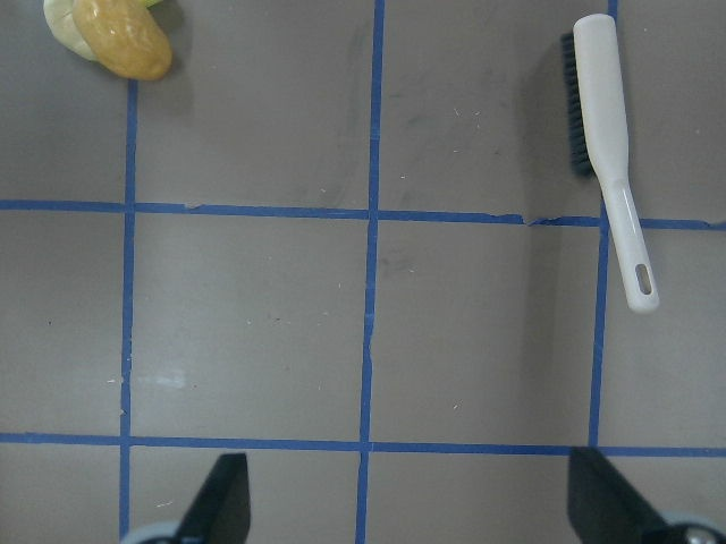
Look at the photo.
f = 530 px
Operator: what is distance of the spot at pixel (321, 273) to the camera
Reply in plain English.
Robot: Estimated at 53.3 cm.
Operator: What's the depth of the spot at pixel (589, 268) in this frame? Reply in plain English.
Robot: 53.8 cm.
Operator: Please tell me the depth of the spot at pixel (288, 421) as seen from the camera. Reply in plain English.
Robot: Around 54.0 cm.
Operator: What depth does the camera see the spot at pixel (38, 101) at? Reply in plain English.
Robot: Roughly 52.1 cm.
